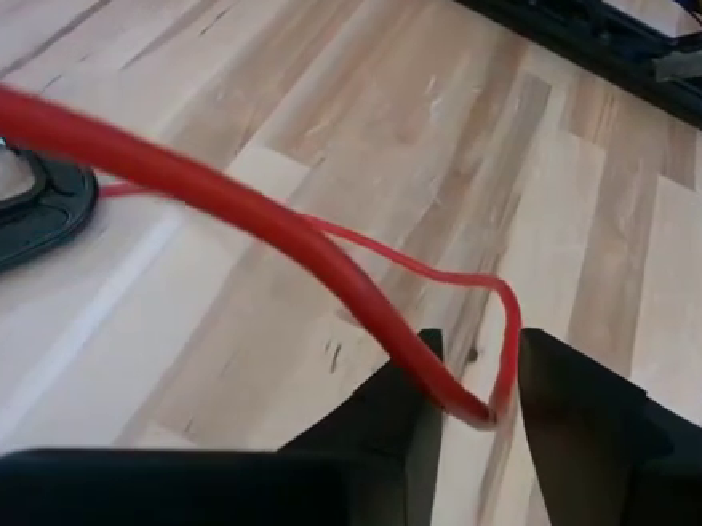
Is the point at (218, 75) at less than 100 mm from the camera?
no
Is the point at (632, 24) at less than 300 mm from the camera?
no
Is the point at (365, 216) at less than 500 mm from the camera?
yes
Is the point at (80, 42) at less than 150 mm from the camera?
no
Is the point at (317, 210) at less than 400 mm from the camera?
yes
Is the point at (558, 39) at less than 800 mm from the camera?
yes
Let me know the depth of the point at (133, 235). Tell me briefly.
Depth: 276 mm.
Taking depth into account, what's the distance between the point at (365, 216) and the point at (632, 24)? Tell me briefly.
Roughly 315 mm in a straight line.
